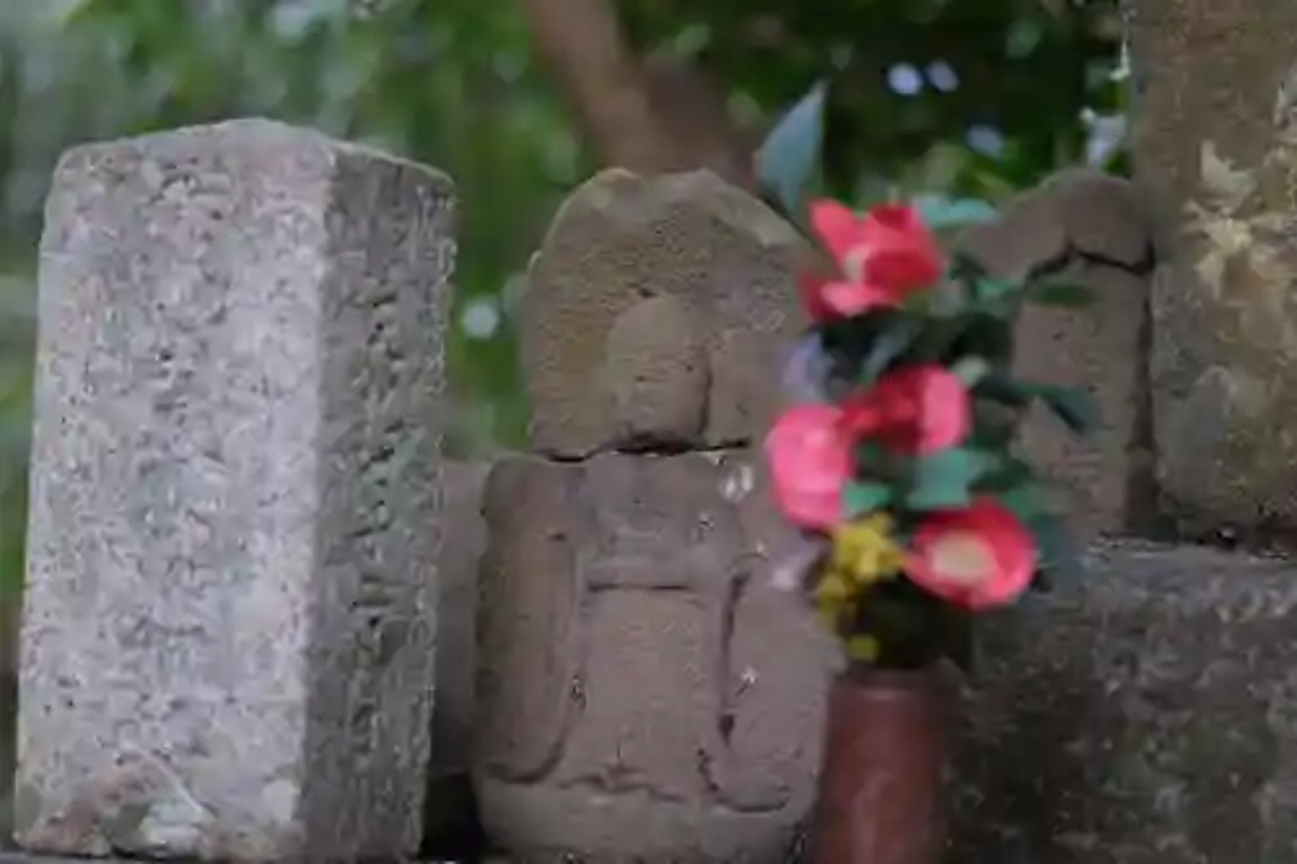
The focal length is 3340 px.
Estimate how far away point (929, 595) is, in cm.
204.3
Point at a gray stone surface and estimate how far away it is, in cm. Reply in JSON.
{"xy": [234, 499], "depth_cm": 217.8}
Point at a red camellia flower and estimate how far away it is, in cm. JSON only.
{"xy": [872, 258], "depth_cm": 203.4}
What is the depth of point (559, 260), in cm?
240.6
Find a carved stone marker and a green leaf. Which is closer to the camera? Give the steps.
Carved stone marker: pixel (1085, 338), depth ≈ 238.1 cm
Green leaf: pixel (795, 149), depth ≈ 214.9 cm
Comparison: 214.9 < 238.1
Closer to the camera: green leaf
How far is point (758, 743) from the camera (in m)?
2.306
